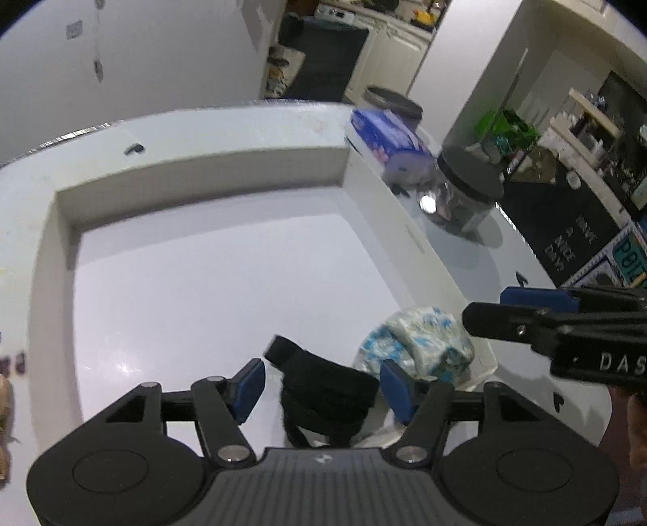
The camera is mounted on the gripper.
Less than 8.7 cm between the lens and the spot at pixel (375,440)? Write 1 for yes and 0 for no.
0

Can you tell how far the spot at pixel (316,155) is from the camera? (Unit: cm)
Roughly 30.6 cm.

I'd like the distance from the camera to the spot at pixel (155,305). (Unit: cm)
Roughly 21.4 cm.

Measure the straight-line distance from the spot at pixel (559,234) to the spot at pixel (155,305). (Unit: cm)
Roughly 159.0 cm.

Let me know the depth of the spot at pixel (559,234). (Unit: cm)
Roughly 110.7 cm.

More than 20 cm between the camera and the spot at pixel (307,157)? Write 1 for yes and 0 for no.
1

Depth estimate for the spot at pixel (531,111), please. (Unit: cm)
Roughly 129.9 cm.

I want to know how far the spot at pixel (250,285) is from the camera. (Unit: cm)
Roughly 24.7 cm.

